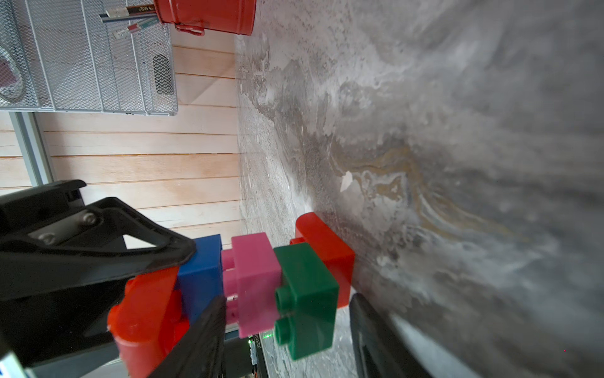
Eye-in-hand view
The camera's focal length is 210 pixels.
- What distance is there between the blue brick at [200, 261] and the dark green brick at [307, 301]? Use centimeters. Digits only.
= 6
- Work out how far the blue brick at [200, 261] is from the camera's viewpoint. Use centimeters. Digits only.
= 10
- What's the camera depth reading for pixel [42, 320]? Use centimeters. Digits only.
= 10
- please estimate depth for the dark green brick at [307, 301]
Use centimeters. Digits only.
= 8
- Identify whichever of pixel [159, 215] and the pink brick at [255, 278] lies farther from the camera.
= pixel [159, 215]
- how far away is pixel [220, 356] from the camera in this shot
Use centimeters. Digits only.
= 9
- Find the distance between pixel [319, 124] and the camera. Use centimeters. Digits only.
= 13
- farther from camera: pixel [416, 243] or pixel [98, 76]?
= pixel [98, 76]
